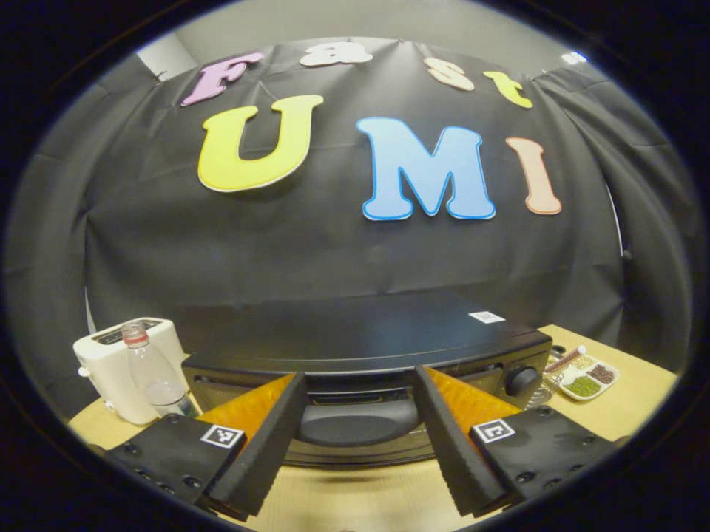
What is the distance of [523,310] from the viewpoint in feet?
1.814

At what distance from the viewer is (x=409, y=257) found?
1.731 feet

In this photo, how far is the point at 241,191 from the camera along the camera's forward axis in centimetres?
48.4

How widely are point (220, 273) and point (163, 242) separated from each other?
203 mm

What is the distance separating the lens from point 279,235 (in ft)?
1.658

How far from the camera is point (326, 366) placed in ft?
0.539

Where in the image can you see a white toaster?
[108,369]

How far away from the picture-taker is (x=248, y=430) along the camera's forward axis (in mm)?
70

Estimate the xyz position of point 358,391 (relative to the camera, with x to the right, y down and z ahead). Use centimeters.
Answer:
(0.3, 10.6, 15.4)

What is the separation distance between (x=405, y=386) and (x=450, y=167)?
1.907 feet

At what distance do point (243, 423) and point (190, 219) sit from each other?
22.47 inches

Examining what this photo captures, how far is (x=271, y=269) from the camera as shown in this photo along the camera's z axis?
20.07 inches

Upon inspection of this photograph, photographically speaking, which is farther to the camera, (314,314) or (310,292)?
(310,292)

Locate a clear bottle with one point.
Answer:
(151, 373)

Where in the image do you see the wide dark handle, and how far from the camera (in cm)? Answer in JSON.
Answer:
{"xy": [358, 428], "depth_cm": 11.1}

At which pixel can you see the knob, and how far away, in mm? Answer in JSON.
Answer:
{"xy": [522, 380], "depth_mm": 151}

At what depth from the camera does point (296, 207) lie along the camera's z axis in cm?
50.2

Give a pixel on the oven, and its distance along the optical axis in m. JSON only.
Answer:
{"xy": [367, 343], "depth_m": 0.205}

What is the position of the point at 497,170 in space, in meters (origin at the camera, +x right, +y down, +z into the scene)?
(0.407, -0.313, 0.537)

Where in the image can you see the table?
(626, 403)

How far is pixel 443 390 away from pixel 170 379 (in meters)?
0.282

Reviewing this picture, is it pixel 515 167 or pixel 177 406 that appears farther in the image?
pixel 515 167
